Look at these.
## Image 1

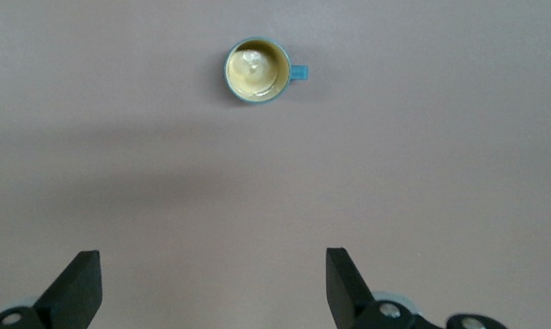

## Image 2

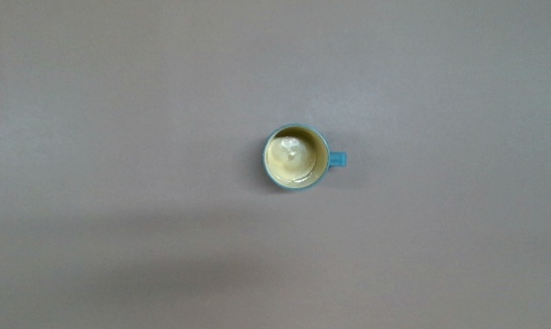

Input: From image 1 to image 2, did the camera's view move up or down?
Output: Up
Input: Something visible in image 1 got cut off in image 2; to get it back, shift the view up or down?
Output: Down
